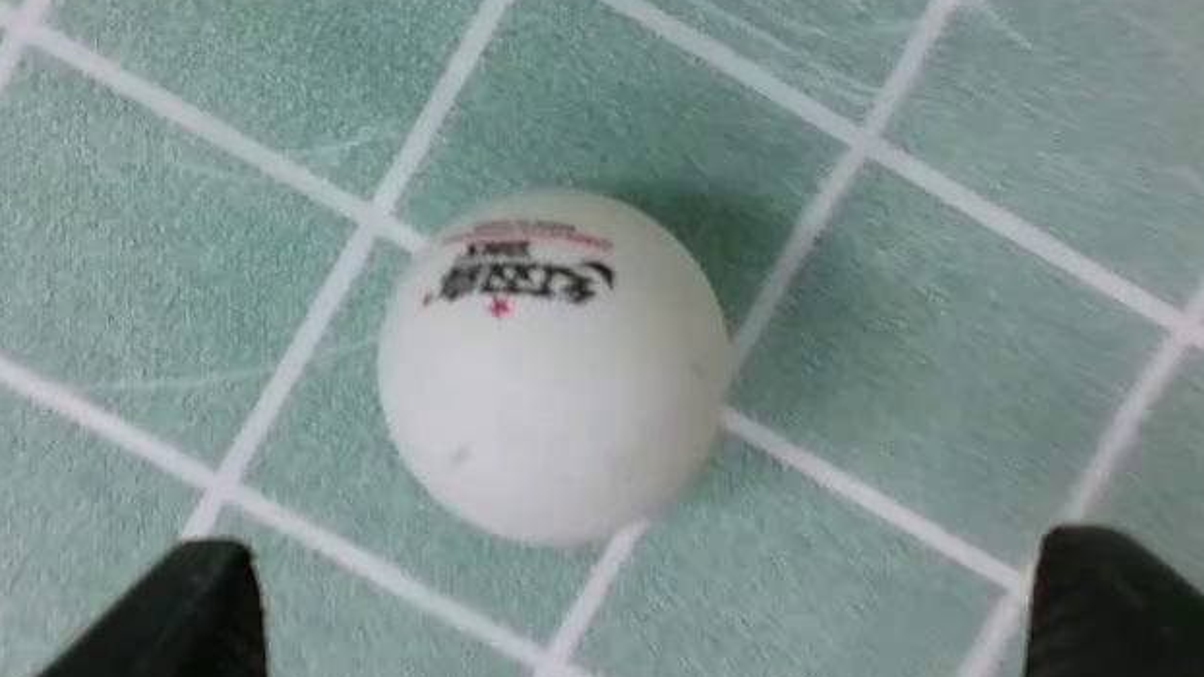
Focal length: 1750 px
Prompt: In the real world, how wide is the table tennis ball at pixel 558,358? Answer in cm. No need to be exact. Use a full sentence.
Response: Width-wise, the table tennis ball at pixel 558,358 comes in at 4 cm.

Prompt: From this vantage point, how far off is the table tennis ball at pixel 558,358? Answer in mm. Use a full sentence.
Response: The camera sees the table tennis ball at pixel 558,358 at a depth of 182 mm.

